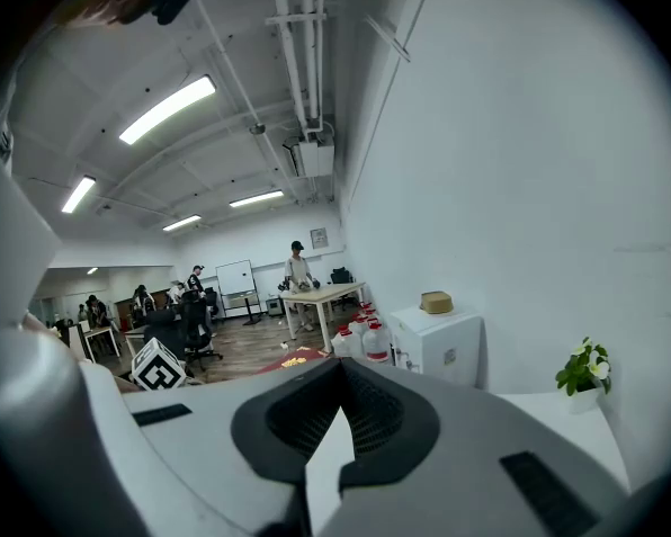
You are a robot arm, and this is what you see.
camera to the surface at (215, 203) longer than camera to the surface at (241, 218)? nope
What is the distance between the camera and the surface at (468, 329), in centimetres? I'd estimate 52.3 cm.
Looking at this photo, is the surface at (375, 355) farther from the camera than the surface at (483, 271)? yep
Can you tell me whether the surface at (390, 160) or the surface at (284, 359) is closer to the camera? It looks like the surface at (284, 359) is nearer.
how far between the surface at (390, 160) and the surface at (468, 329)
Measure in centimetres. 117.4 cm or so.
